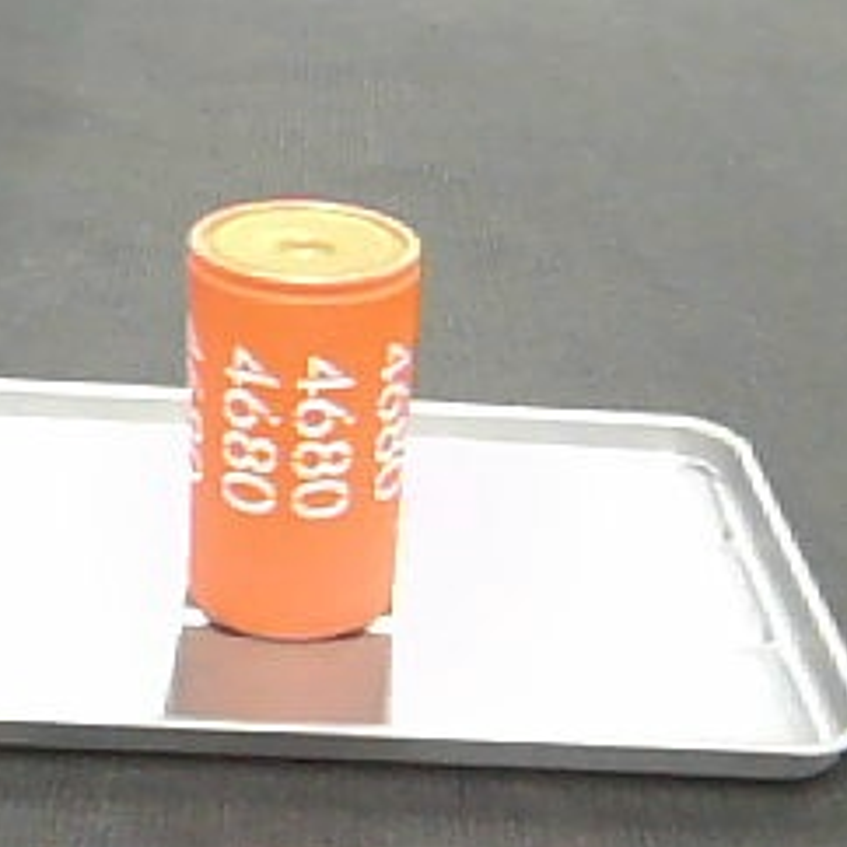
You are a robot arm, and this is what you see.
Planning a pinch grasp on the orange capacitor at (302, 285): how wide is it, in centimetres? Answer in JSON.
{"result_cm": 4}

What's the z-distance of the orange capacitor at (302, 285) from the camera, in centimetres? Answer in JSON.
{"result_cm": 32}

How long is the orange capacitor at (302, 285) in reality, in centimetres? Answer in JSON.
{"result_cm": 9}

